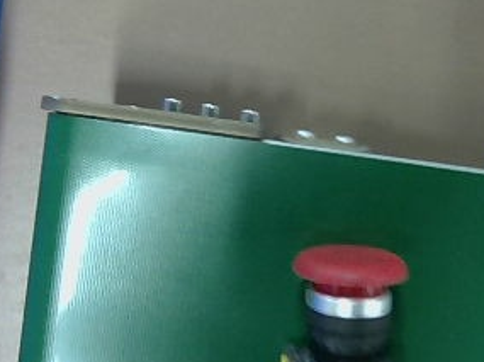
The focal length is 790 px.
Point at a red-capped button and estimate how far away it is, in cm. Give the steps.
Location: (345, 271)
Opposite edges: (294, 271), (408, 271)
Size in pixels = 408 - 294 = 114 px
Physical size ≈ 4.1 cm
Depth = focal length × physical size / size in pixels = 790 × 4.1 / 114 = 28.4 cm
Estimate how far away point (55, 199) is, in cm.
28.3
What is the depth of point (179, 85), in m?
0.351
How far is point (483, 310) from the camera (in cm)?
29.3
